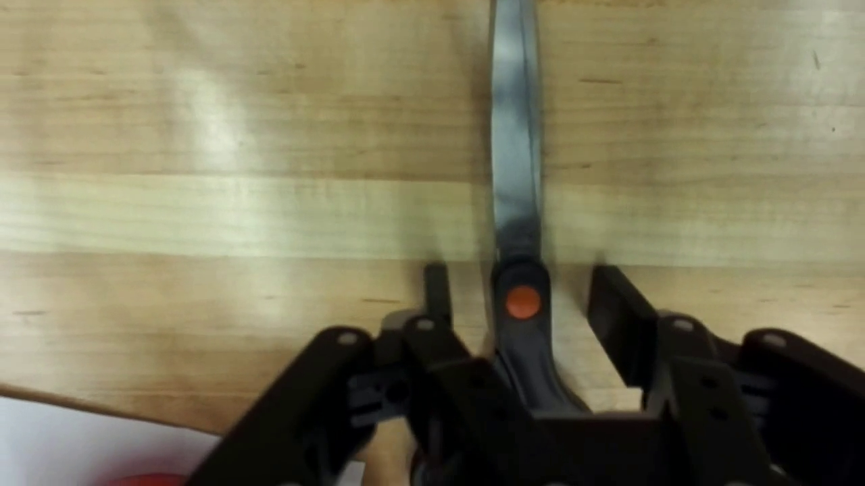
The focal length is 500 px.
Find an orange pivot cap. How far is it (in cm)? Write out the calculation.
Position in the image: (523, 302)
Opposite edges: (505, 308), (540, 296)
Apparent size = √((540 − 505)² + (308 − 296)²) = 37 px
True size ≈ 1.1 cm
Distance from the camera = focal length × true size ÷ apparent size = 500 × 1.1 ÷ 37 = 14.9 cm
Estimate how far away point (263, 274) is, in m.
0.169
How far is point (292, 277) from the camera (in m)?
0.169
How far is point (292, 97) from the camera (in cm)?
15.3
